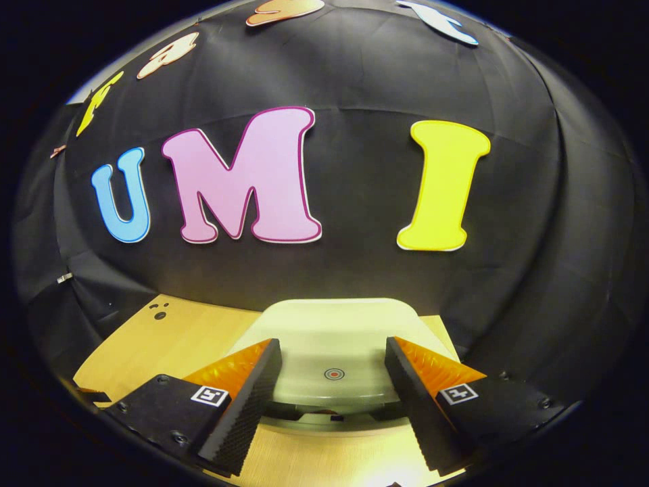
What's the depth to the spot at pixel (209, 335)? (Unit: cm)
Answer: 55.6cm
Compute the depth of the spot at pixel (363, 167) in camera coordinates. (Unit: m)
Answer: 0.353m
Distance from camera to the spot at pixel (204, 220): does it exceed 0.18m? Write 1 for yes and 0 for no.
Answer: 1
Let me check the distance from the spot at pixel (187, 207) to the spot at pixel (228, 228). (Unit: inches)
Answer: 4.7in
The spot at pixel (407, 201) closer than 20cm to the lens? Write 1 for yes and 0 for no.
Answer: 0
